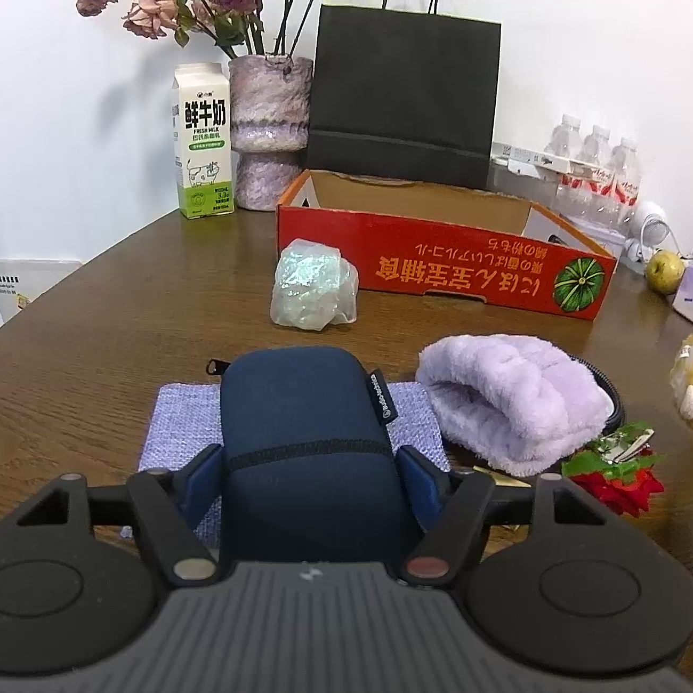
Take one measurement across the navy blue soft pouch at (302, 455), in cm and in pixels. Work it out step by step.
True span ~ 6.3 cm
Edges: (224, 455), (392, 455)
Apparent span = 392 - 224 = 168 px
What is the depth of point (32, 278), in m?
0.853
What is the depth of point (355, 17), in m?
0.390
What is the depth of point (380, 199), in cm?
50.1
